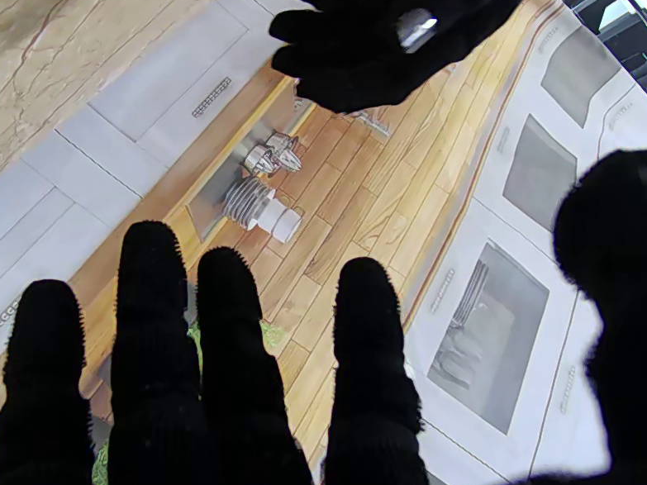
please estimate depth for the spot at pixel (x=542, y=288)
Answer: The depth is 68.6 centimeters.
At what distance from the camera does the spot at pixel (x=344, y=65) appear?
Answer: Roughly 23.4 centimeters.
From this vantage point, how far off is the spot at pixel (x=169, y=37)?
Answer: It's 55.6 centimeters away.
